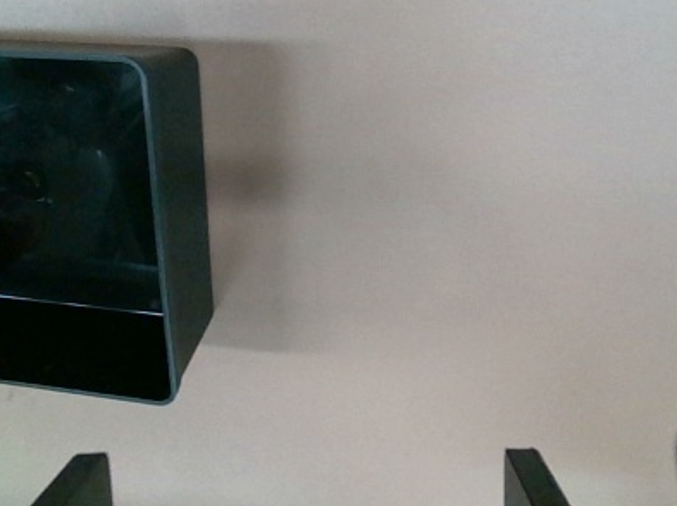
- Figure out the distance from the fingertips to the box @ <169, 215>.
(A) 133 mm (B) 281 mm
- (B) 281 mm
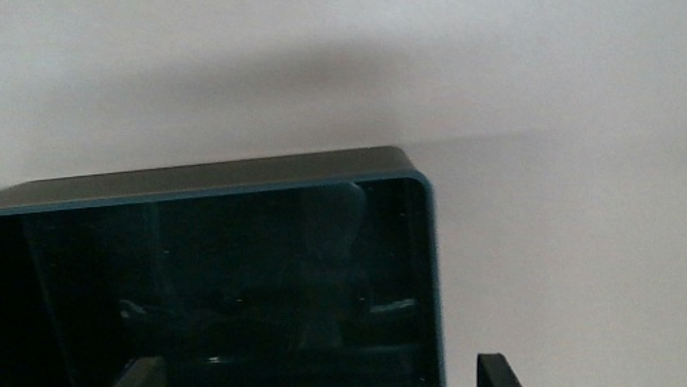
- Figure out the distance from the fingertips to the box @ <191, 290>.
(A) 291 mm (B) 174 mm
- (A) 291 mm
